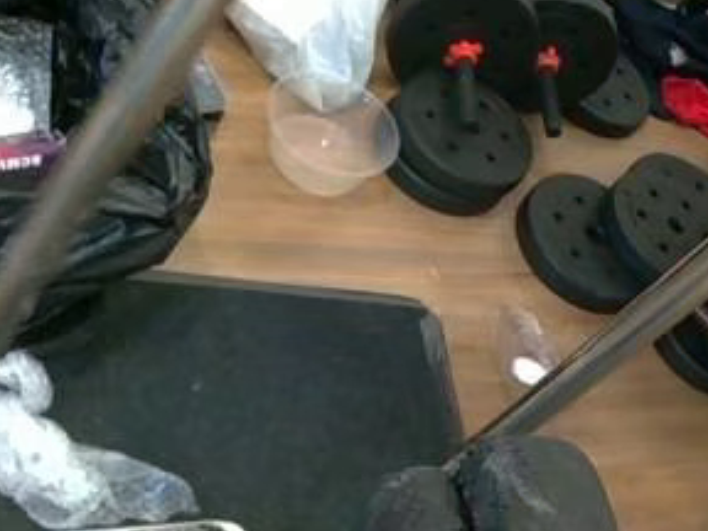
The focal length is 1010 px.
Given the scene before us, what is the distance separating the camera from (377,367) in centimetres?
102.4

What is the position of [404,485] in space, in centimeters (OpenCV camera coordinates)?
(0.5, 2.0, 9.0)

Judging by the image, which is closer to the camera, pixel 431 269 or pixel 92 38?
pixel 92 38

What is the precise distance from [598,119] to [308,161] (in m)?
0.478

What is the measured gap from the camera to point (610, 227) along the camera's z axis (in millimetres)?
1230

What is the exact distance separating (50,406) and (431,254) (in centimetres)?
48.2

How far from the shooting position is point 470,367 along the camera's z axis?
1.084 metres

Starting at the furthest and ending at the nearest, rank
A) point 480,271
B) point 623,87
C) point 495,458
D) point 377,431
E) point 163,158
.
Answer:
point 623,87, point 480,271, point 377,431, point 163,158, point 495,458

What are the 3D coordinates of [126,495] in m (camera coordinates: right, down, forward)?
(-0.183, 0.188, 0.809)

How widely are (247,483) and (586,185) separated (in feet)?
2.070

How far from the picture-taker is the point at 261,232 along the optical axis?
1064 millimetres

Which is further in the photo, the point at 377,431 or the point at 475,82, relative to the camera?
the point at 475,82

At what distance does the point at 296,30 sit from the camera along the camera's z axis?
114.3 centimetres

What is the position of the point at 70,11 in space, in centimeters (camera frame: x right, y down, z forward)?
(-23.3, -21.0, 85.2)

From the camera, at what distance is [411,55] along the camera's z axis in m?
1.216

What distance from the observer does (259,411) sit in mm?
936

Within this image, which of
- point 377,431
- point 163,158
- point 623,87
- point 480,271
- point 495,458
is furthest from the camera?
point 623,87

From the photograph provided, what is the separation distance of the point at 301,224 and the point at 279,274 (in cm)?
7.4

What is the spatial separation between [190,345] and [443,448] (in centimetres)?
27.8

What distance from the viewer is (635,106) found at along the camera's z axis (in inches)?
55.84

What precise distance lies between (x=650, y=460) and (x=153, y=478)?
23.41 inches

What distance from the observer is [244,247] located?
104.2cm
